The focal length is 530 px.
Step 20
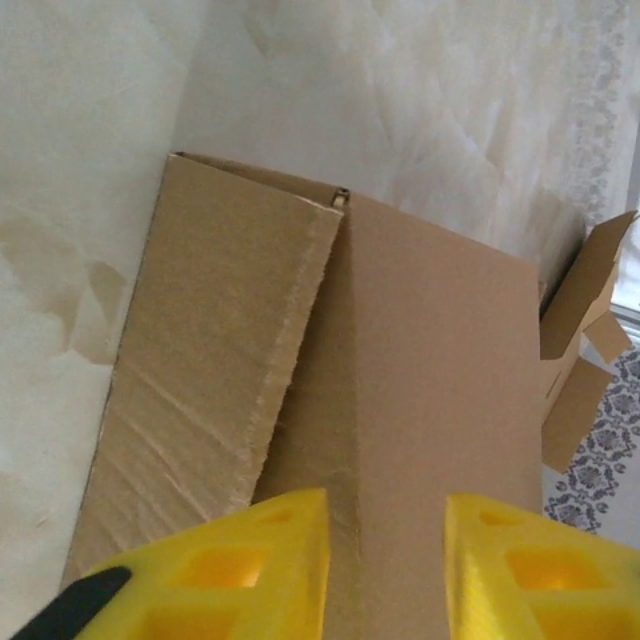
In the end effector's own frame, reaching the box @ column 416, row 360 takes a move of 1 cm to the right, 1 cm up and 4 cm forward.
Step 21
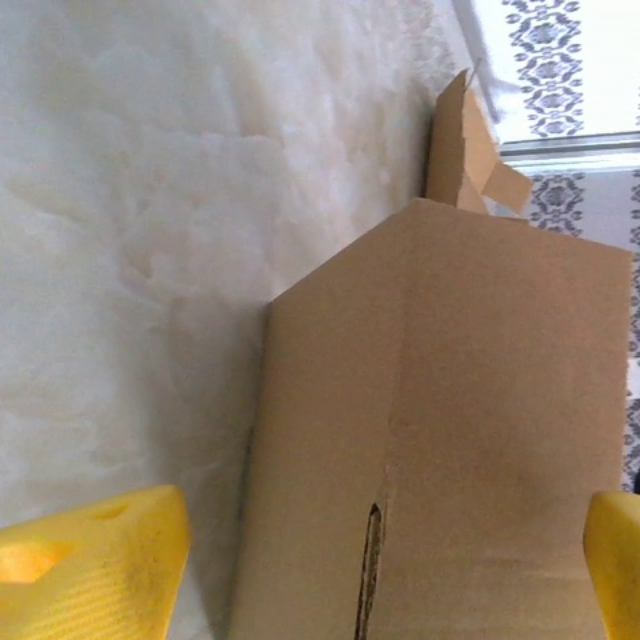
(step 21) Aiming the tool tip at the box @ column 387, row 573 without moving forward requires 0 cm to the right and 1 cm down.
